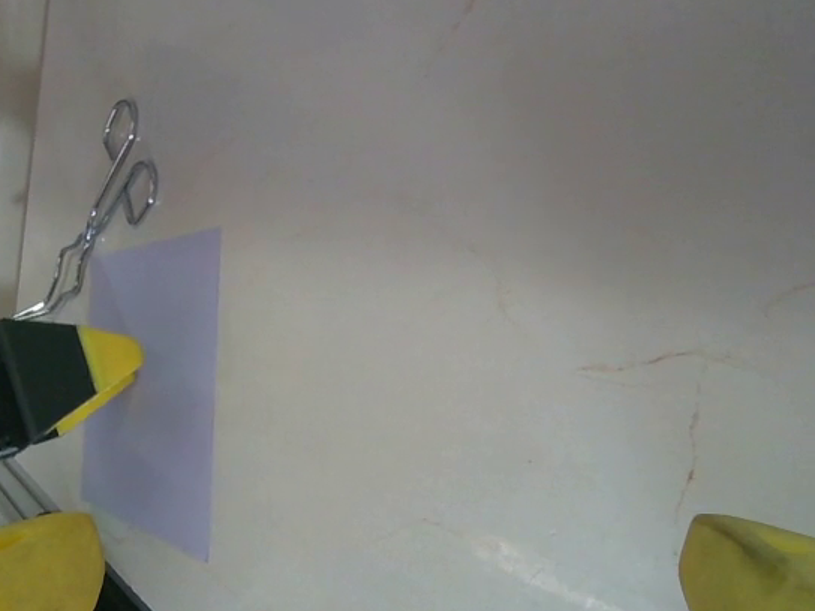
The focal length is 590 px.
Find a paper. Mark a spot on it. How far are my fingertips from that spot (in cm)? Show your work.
Where the fingertips would meet: at (391, 544), depth ~ 9.4 cm
Paper: at (155, 292), depth ~ 40.3 cm
Forward = object depth - fingertip depth = 40.3 - 9.4 = 30.9 cm
Right of the fingertips ~ -15.8 cm
Down from the fingertips ~ -6.2 cm
Total distance = sqrt(forward**2 + right**2 + down**2) = sqrt(30.9**2 + (-15.8)**2 + (-6.2)**2) = 35.3 cm
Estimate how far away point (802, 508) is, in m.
0.149
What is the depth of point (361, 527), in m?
0.256
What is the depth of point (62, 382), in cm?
28.3
